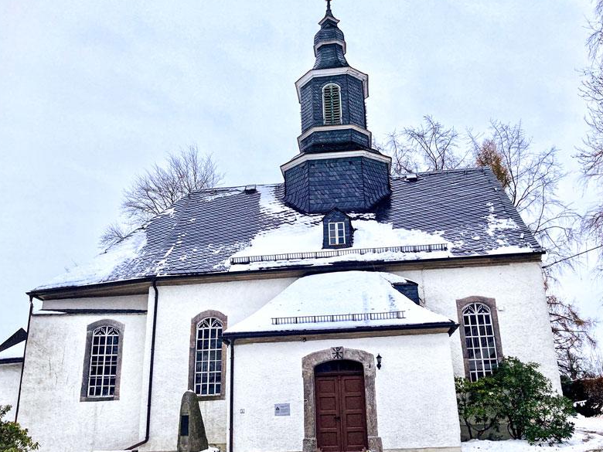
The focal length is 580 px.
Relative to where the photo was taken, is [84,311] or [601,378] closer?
[84,311]

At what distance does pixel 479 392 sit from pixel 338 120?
468 inches

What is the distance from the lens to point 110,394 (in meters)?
17.1

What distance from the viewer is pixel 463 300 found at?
1673cm

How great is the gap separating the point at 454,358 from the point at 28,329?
12.5 meters

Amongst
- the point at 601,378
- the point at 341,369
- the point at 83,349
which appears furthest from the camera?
the point at 601,378

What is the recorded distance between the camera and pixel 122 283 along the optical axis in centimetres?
1815

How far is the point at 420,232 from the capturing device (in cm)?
1843

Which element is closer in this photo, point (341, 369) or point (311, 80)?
point (341, 369)

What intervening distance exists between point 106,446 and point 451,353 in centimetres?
999

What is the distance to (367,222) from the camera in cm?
1934

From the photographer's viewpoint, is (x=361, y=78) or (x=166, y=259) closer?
(x=166, y=259)

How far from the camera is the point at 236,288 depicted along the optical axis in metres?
17.8

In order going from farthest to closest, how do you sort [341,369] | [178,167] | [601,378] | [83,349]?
[178,167]
[601,378]
[83,349]
[341,369]

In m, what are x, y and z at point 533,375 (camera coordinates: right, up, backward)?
(5.97, -3.83, -14.86)

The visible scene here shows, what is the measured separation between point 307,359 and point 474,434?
4.95m

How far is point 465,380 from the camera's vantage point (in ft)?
50.2

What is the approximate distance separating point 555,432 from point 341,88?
14.5 m

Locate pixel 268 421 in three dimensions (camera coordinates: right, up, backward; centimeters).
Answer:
(-79, -468, -1382)

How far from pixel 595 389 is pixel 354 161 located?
1246 centimetres

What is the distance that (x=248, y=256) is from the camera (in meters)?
18.1

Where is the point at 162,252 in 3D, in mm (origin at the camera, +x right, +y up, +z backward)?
(-4607, -873, -19277)

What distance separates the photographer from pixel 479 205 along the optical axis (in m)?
19.6
